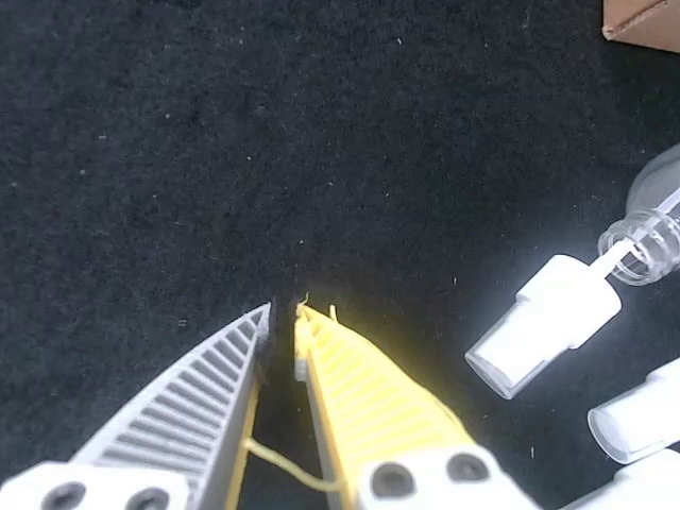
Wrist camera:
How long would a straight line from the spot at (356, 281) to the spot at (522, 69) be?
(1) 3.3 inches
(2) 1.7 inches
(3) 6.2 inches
1
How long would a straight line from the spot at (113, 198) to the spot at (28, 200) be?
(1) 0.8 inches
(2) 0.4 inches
1
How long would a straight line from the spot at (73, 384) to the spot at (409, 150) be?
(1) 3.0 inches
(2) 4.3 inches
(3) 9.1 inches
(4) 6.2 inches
2
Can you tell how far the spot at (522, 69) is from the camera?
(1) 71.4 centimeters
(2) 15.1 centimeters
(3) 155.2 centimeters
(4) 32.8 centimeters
2
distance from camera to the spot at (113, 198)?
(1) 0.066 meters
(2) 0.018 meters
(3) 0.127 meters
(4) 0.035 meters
3
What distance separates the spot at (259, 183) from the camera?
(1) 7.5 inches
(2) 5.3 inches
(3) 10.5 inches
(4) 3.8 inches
2
